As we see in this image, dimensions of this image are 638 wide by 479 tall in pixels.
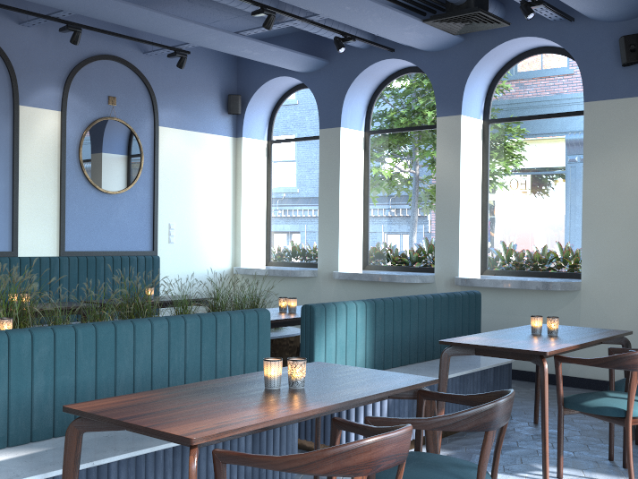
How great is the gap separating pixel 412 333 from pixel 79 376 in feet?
9.28

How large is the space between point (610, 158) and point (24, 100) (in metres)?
5.75

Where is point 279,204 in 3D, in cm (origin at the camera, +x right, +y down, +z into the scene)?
(-52, -46, 1055)

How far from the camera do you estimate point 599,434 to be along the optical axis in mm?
5646

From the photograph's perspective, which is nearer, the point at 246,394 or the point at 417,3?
the point at 246,394

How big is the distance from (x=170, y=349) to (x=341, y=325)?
1.43 meters

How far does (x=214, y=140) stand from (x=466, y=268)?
3688mm

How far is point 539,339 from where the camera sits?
16.2ft

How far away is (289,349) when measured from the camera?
7482 millimetres

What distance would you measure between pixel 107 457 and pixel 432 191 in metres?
6.36

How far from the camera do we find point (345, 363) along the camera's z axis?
523cm

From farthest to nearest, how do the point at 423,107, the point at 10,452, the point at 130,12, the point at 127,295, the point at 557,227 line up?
1. the point at 423,107
2. the point at 557,227
3. the point at 130,12
4. the point at 127,295
5. the point at 10,452

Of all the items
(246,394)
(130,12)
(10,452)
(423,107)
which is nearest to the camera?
(246,394)

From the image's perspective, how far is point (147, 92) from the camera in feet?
30.3

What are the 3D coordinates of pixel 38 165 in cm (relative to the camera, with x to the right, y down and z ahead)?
(-289, -77, 818)

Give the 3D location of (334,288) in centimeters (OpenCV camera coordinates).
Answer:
(18, 58, 932)

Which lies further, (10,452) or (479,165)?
(479,165)

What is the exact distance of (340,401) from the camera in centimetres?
297

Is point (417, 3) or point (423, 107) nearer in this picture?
point (417, 3)

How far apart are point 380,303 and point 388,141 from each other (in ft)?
14.0

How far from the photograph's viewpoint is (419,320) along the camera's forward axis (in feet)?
19.4

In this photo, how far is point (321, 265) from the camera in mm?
9448

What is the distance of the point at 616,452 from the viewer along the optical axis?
5.17m
